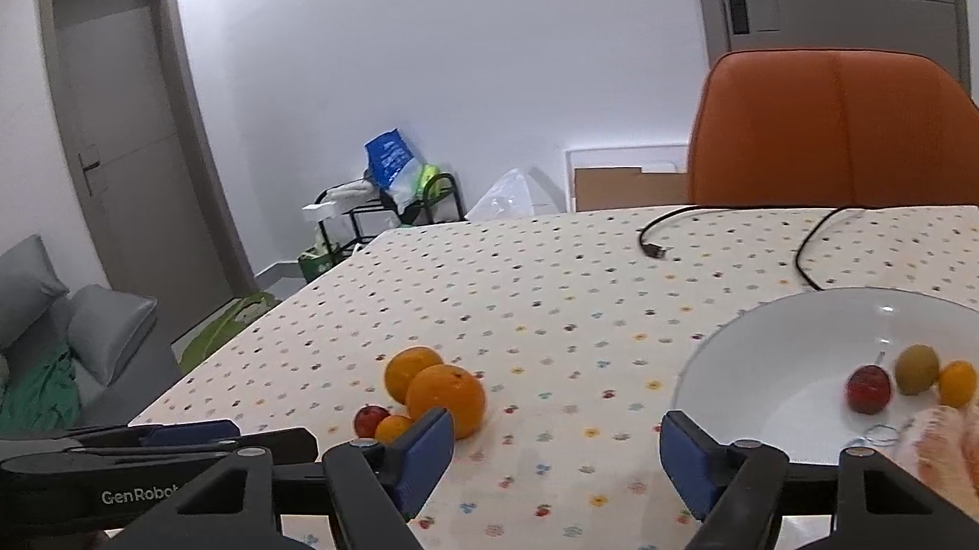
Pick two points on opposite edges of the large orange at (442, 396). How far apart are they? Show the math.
True size ≈ 4.3 cm
Edge pixels: (411, 382), (483, 414)
Apparent size = √((483 - 411)² + (414 - 382)²) = 79 px
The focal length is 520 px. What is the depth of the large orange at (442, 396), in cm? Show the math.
Depth = focal length · true size / apparent size = 520 · 4.3 / 79 = 28.3 cm
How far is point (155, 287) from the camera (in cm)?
211.0
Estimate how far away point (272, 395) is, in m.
0.348
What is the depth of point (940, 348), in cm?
23.0
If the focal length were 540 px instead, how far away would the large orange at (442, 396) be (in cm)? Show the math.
Depth = focal length · true size / apparent size = 540 · 4.3 / 79 = 29.4 cm
